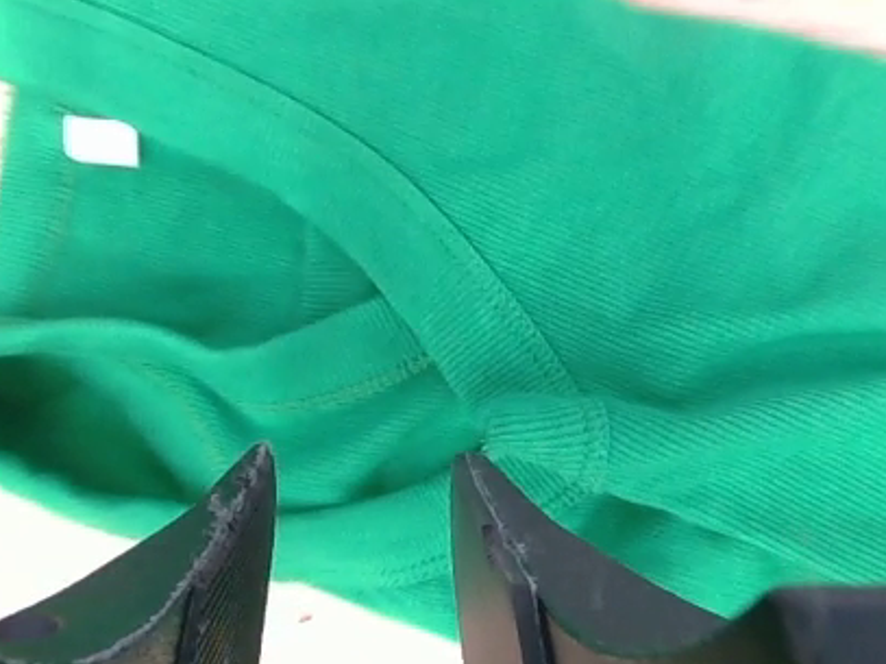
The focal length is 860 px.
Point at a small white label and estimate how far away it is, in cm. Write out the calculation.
Pixel: (92, 140)
Edges: (64, 138), (138, 144)
Size in pixels = sqrt((138 - 64)**2 + (144 - 138)**2) = 74 px
True size ~ 2.1 cm
Depth = focal length * true size / size in pixels = 860 * 2.1 / 74 = 24.4 cm
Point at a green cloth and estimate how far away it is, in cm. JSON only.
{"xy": [730, 286], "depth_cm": 20.0}
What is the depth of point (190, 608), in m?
0.082
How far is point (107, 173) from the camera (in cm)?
23.2
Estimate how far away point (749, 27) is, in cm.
19.8
